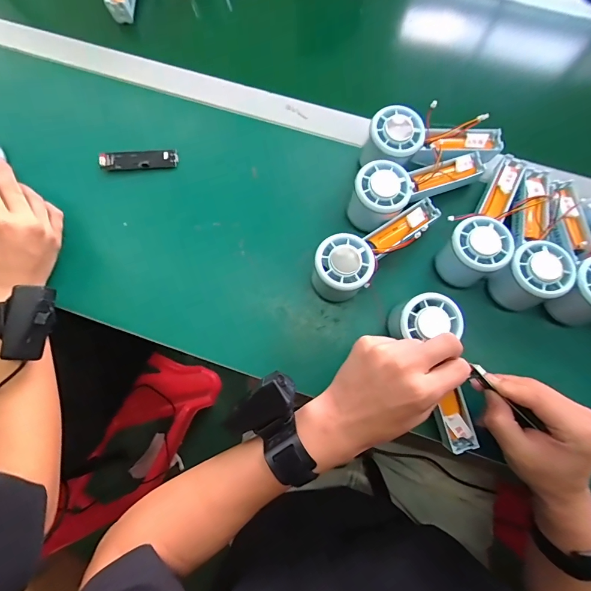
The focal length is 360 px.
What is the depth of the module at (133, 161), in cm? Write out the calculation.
Edges: (98, 162), (178, 159)
True size ≈ 9.7 cm
Apparent size = √((178 − 98)² + (162 − 159)²) = 80 px
Depth = focal length × true size ÷ apparent size = 360 × 9.7 ÷ 80 = 43.6 cm
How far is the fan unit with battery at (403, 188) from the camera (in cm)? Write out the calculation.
Edges: (346, 216), (476, 153)
True size ≈ 15.6 cm
Apparent size = √((476 − 346)² + (216 − 153)²) = 144 px
Depth = focal length × true size ÷ apparent size = 360 × 15.6 ÷ 144 = 39.0 cm
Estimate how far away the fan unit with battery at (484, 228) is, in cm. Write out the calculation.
Edges: (525, 168), (444, 283)
True size ≈ 14.6 cm
Apparent size = √((525 − 444)² + (283 − 168)²) = 141 px
Depth = focal length × true size ÷ apparent size = 360 × 14.6 ÷ 141 = 37.3 cm
